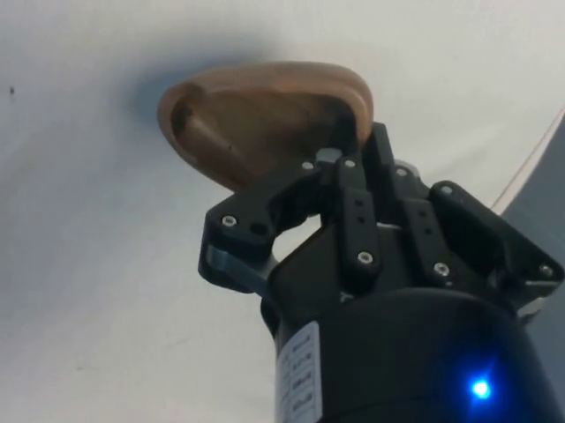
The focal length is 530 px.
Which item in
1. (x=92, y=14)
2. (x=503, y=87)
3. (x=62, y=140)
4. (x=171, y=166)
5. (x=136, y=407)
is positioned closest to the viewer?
(x=92, y=14)

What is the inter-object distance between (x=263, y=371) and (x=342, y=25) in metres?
0.361

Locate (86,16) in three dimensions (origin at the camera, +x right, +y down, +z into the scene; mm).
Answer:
(-87, -90, 238)

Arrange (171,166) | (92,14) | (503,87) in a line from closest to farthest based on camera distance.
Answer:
(92,14) → (171,166) → (503,87)

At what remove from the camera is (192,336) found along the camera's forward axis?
0.447 meters

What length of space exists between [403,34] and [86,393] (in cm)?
36.2

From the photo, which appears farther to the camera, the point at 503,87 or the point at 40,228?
the point at 503,87

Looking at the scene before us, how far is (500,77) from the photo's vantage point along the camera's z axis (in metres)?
0.375

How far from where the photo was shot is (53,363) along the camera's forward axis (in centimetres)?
39.8

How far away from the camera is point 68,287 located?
350 mm

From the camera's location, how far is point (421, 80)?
34.7 cm

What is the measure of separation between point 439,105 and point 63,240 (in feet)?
0.850

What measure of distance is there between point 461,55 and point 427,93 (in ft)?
0.099

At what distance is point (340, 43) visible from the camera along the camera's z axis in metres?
0.302

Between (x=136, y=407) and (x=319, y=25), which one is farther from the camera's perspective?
(x=136, y=407)

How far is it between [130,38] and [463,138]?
0.259 meters

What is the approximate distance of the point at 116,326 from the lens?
1.306 feet

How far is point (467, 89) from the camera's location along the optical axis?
0.370 metres

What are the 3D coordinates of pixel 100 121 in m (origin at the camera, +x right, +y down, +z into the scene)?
(-0.094, -0.051, 0.276)

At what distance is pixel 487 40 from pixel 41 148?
0.273 m

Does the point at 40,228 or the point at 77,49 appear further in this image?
the point at 40,228

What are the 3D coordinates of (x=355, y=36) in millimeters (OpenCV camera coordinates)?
(40, -104, 303)

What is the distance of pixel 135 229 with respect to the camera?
0.339 meters
